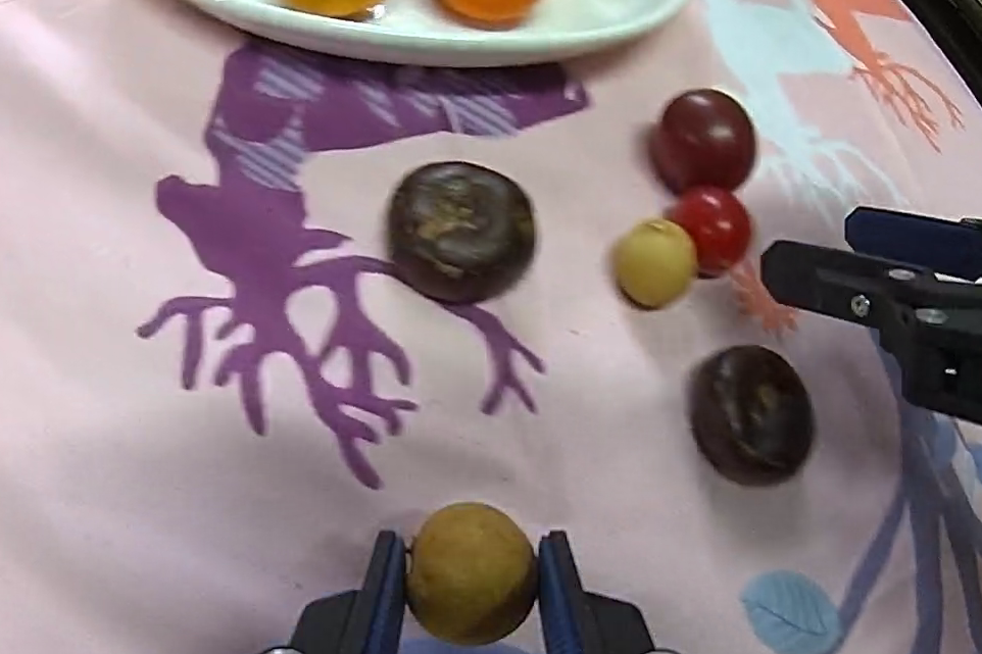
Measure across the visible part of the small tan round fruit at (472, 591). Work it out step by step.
Real size ~ 2.8 cm
Opposite edges: (472, 503), (472, 646)
Size in the image = 646 - 503 = 143 px
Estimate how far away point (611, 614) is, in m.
0.091
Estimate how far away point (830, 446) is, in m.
0.196
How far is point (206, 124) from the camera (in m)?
0.181
